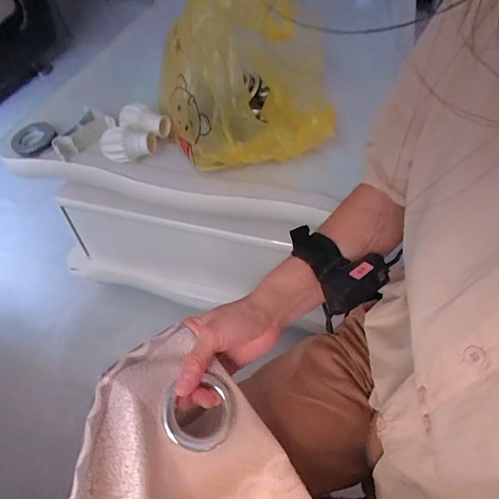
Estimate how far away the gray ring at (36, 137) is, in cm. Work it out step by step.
Opposite edges: (14, 151), (53, 126)
Physical size: about 7.9 cm
Size in the image = sqrt((53 - 14)^2 + (151 - 126)^2) = 46 px
Focal length: about 400 px
Distance = focal length * physical size / size in the image = 400 * 7.9 / 46 = 68.7 cm
